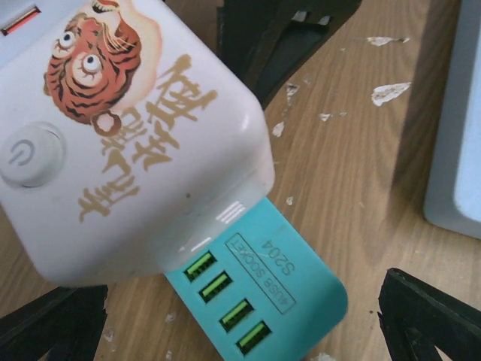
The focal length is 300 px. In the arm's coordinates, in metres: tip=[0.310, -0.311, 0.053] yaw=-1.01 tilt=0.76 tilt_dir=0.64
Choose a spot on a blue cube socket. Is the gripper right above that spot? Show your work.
Blue cube socket: at (259, 291)
Spot straight below the gripper: (241, 289)
Error right in the picture ≈ 0.006 m
Error up in the picture ≈ -0.001 m
Picture right, in the arm's axes = (cos(yaw), sin(yaw)) = (cos(-1.01), sin(-1.01)) = (0.532, -0.847)
Picture up, in the arm's axes = (-sin(yaw), cos(yaw)) = (0.847, 0.532)
Move = error right * picture right + error up * picture up = 0.006 * (0.532, -0.847) + (-0.001) * (0.847, 0.532) = (0.002, -0.006) m
New position = tip + move = (0.310, -0.311) + (0.002, -0.006) = (0.312, -0.317) m
Distance to move = sqrt(0.002^2 + (-0.006)^2) = 0.006 m
Lined up (within 0.02 m)? 0.006 < 0.02, so yes
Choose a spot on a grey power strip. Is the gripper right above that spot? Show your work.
Grey power strip: at (453, 197)
Spot straight below the gripper: (241, 289)
Error right in the picture ≈ 0.083 m
Error up in the picture ≈ 0.032 m
Picture right, in the arm's axes = (cos(yaw), sin(yaw)) = (cos(-1.01), sin(-1.01)) = (0.532, -0.847)
Picture up, in the arm's axes = (-sin(yaw), cos(yaw)) = (0.847, 0.532)
Move = error right * picture right + error up * picture up = 0.083 * (0.532, -0.847) + 0.032 * (0.847, 0.532) = (0.071, -0.053) m
New position = tip + move = (0.310, -0.311) + (0.071, -0.053) = (0.381, -0.364) m
Distance to move = sqrt(0.071^2 + (-0.053)^2) = 0.089 m
Lined up (within 0.02 m)? 0.089 >= 0.02, so no
